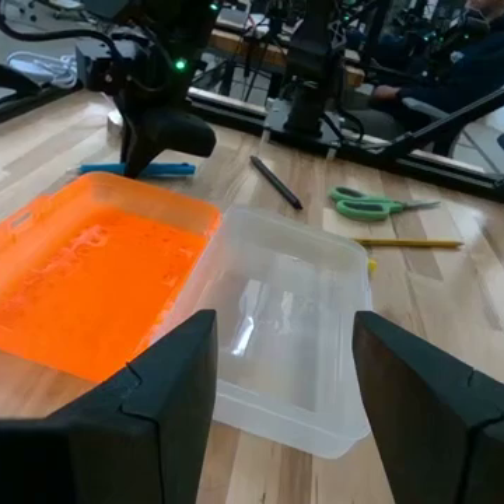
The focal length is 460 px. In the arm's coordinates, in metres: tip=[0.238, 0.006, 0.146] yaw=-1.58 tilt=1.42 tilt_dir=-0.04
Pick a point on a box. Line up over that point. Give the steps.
Box: at (289, 315)
Spot straight below the gripper: below the image
Error right in the image ≈ 0.050 m
Error up in the image ≈ 0.210 m
Image right, in the arm's axes = (cos(yaw), sin(yaw)) = (cos(-1.58), sin(-1.58)) = (-0.009, -1.000)
Image up, in the arm's axes = (-sin(yaw), cos(yaw)) = (1.000, -0.009)
Move = error right × image right + error up × image up = 0.050 × (-0.009, -1.000) + 0.210 × (1.000, -0.009) = (0.210, -0.052) m
Target = tip + move = (0.238, 0.006) + (0.210, -0.052) = (0.448, -0.046) m
Distance to move = √(0.210² + (-0.052)²) = 0.216 m
Lined up before moving (within 0.02 m)? 0.216 ≥ 0.02, so no
